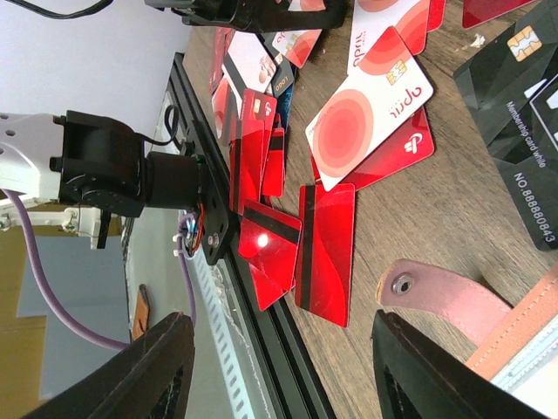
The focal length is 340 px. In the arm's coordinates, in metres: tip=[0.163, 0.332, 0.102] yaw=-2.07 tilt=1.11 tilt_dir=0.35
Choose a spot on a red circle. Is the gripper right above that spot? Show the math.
Red circle: at (345, 121)
Going straight down, the gripper lands at: (454, 314)
Offset right in the picture ≈ -0.058 m
Offset up in the picture ≈ 0.108 m
Picture right, in the arm's axes = (cos(yaw), sin(yaw)) = (cos(-2.07), sin(-2.07)) = (-0.479, -0.878)
Picture up, in the arm's axes = (-sin(yaw), cos(yaw)) = (0.878, -0.479)
Move = offset right * picture right + offset up * picture up = -0.058 * (-0.479, -0.878) + 0.108 * (0.878, -0.479) = (0.123, -0.001) m
Target = tip + move = (0.163, 0.332) + (0.123, -0.001) = (0.286, 0.331) m
Length of the move = sqrt(0.123^2 + (-0.001)^2) = 0.123 m
Lined up (within 0.02 m)? 0.123 >= 0.02, so no
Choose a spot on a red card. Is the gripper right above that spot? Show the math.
Red card: at (324, 262)
Going straight down, the gripper lands at: (454, 314)
Offset right in the picture ≈ -0.087 m
Offset up in the picture ≈ 0.024 m
Picture right, in the arm's axes = (cos(yaw), sin(yaw)) = (cos(-2.07), sin(-2.07)) = (-0.479, -0.878)
Picture up, in the arm's axes = (-sin(yaw), cos(yaw)) = (0.878, -0.479)
Move = offset right * picture right + offset up * picture up = -0.087 * (-0.479, -0.878) + 0.024 * (0.878, -0.479) = (0.063, 0.065) m
Target = tip + move = (0.163, 0.332) + (0.063, 0.065) = (0.226, 0.397) m
Length of the move = sqrt(0.063^2 + 0.065^2) = 0.091 m
Lined up (within 0.02 m)? 0.091 >= 0.02, so no
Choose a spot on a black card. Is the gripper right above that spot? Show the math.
Black card: at (510, 74)
Going straight down, the gripper lands at: (454, 314)
Offset right in the picture ≈ 0.031 m
Offset up in the picture ≈ 0.093 m
Picture right, in the arm's axes = (cos(yaw), sin(yaw)) = (cos(-2.07), sin(-2.07)) = (-0.479, -0.878)
Picture up, in the arm's axes = (-sin(yaw), cos(yaw)) = (0.878, -0.479)
Move = offset right * picture right + offset up * picture up = 0.031 * (-0.479, -0.878) + 0.093 * (0.878, -0.479) = (0.067, -0.072) m
Target = tip + move = (0.163, 0.332) + (0.067, -0.072) = (0.230, 0.260) m
Length of the move = sqrt(0.067^2 + (-0.072)^2) = 0.098 m
Lined up (within 0.02 m)? 0.098 >= 0.02, so no
